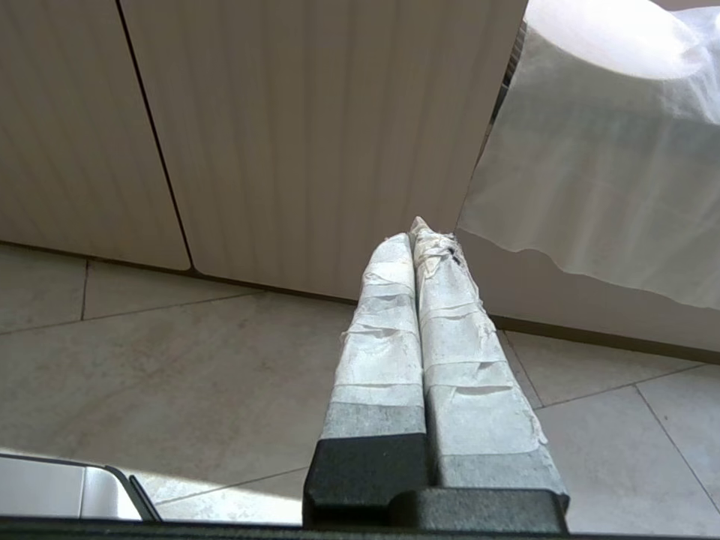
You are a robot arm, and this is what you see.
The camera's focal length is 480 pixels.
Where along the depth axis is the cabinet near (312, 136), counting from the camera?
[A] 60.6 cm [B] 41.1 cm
A
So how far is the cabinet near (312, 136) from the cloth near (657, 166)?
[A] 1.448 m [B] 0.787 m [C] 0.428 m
C
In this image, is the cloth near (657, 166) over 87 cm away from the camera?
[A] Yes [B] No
B
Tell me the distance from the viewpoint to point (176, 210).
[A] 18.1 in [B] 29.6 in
B
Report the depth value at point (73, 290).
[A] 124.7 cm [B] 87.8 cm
B
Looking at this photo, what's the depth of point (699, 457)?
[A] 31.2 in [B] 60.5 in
A
